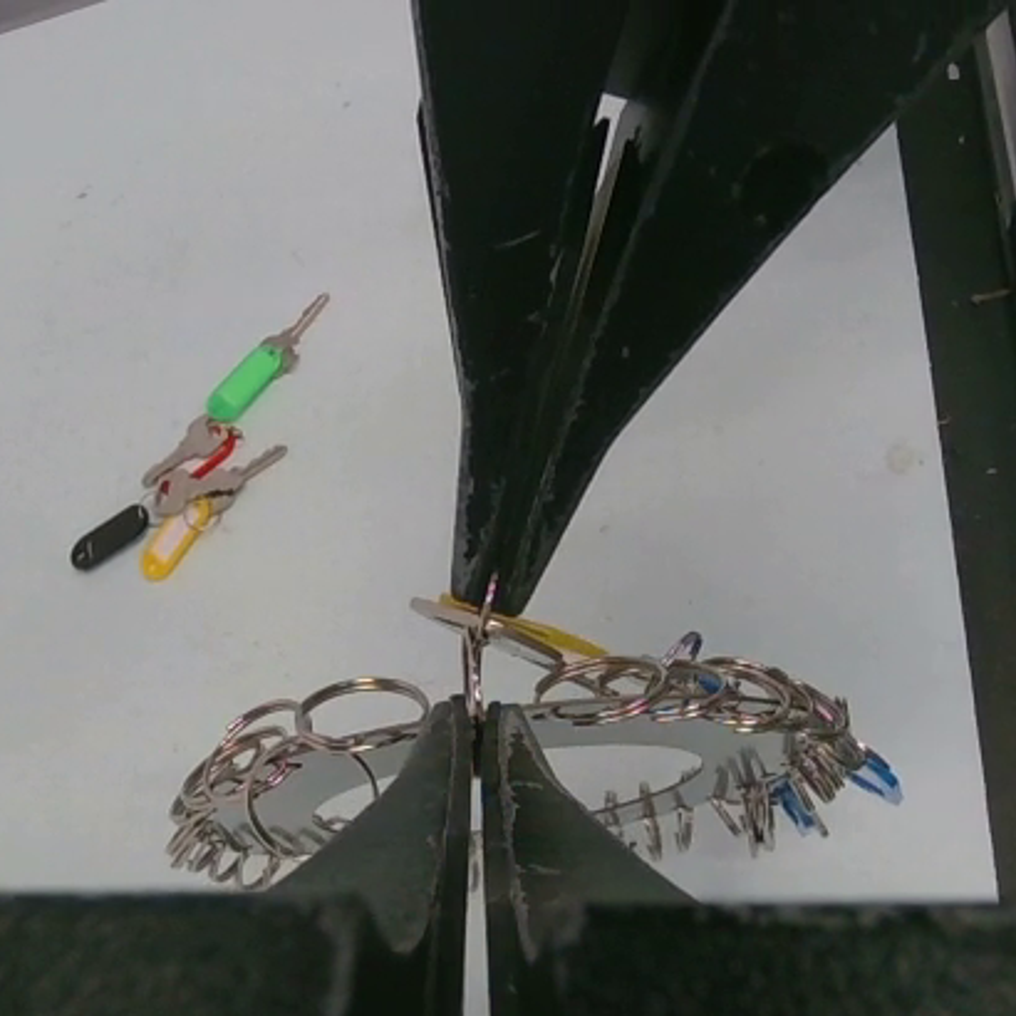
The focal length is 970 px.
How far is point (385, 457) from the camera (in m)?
0.46
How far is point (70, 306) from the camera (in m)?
0.57
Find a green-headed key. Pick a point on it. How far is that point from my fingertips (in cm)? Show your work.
Where the fingertips would meet: at (477, 717), depth ~ 14.9 cm
Green-headed key: at (273, 358), depth ~ 49.7 cm
Forward = object depth - fingertip depth = 49.7 - 14.9 = 34.8 cm
Right of the fingertips ~ -10.9 cm
Down from the fingertips ~ -14.3 cm
Total distance = sqrt(forward**2 + right**2 + down**2) = sqrt(34.8**2 + (-10.9)**2 + (-14.3)**2) = 39.2 cm
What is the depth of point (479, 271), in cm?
10.5
